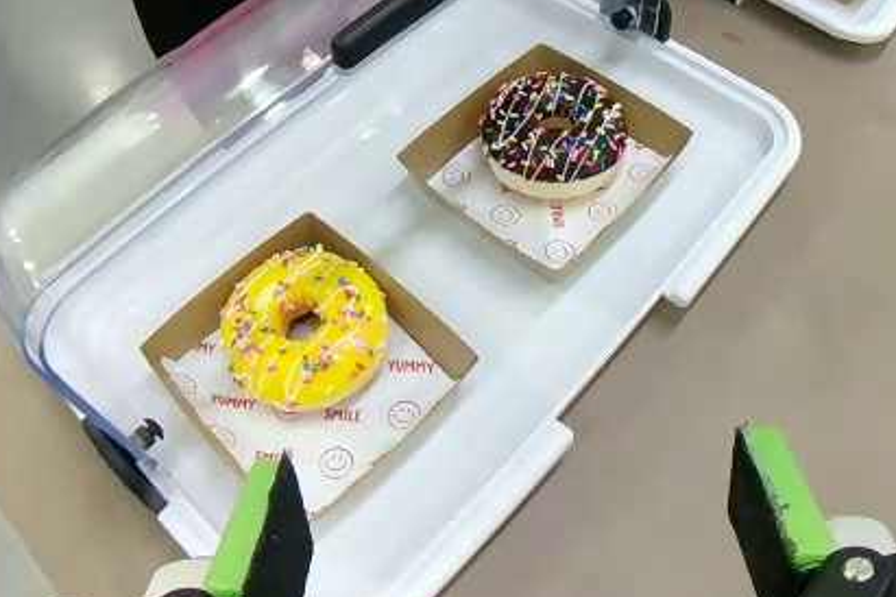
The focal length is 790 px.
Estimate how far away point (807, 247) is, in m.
0.485
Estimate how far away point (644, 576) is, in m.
0.372
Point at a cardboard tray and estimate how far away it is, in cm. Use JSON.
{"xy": [192, 325], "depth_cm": 43.2}
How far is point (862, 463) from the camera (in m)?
0.402
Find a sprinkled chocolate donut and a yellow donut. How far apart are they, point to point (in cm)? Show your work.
Sprinkled chocolate donut: at (550, 125), depth ≈ 48.7 cm
Yellow donut: at (312, 371), depth ≈ 40.1 cm
Difference in the image plane ≈ 19.0 cm
Depth difference = 48.7 − 40.1 = 8.6 cm
Straight-line distance = √(difference in the image plane² + depth difference²) = √(19.0² + 8.6²) = 20.9 cm
